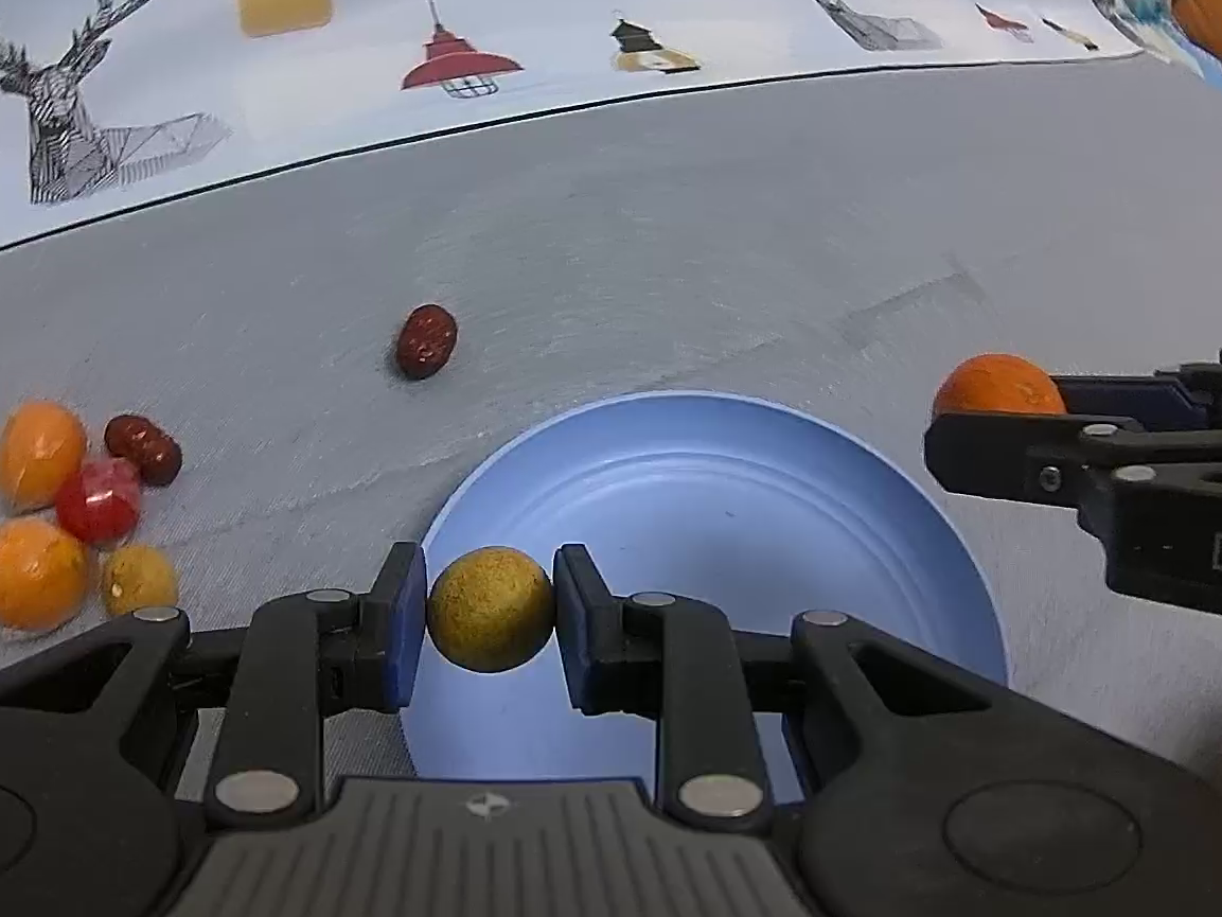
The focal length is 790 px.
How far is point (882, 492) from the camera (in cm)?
26.8
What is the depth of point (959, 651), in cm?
22.9
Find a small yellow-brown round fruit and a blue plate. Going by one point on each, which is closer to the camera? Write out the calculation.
Small yellow-brown round fruit: at (491, 602), depth ≈ 13.4 cm
Blue plate: at (749, 507), depth ≈ 28.0 cm
Compare the depths: 13.4 < 28.0
Answer: small yellow-brown round fruit
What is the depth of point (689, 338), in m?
0.34
